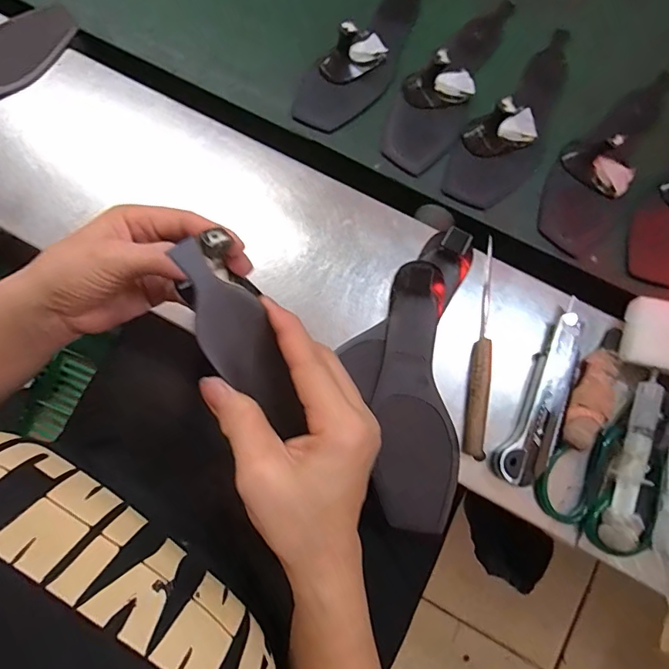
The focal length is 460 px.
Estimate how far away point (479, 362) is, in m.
0.395
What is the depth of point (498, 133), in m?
0.440
